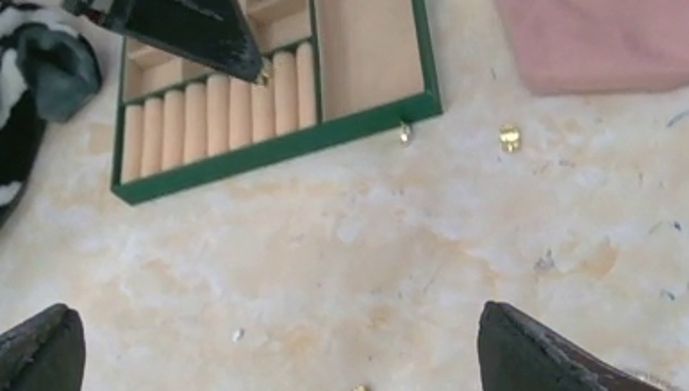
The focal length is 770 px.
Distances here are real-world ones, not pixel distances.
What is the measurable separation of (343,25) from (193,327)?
212 millimetres

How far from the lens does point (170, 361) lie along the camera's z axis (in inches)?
17.55

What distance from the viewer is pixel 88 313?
486mm

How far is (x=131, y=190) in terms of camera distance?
49.3 centimetres

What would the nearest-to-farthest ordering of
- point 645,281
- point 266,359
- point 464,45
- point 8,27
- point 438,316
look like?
point 645,281, point 438,316, point 266,359, point 464,45, point 8,27

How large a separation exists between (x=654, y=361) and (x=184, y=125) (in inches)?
12.09

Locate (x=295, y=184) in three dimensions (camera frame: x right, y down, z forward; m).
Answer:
(-0.030, -0.006, 0.464)

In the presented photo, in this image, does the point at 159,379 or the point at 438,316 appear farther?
the point at 159,379

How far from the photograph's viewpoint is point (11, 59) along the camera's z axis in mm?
542

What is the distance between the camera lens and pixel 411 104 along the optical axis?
0.435m

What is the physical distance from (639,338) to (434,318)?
0.318ft

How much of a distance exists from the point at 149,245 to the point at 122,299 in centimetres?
3.8

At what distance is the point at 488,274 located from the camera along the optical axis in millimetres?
394

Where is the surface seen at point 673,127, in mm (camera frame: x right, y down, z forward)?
(161, -33, 389)

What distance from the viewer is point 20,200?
0.557 meters

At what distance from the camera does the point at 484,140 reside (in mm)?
427

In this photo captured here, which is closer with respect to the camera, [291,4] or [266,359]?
[266,359]

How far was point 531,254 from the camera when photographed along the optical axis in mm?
389

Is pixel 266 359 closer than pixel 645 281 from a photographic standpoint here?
No

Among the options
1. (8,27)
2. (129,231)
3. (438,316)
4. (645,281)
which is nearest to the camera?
(645,281)

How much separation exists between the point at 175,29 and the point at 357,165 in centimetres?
14.4

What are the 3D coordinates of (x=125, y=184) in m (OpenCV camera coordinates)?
(-0.141, -0.007, 0.490)

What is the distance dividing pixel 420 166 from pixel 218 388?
0.548 feet
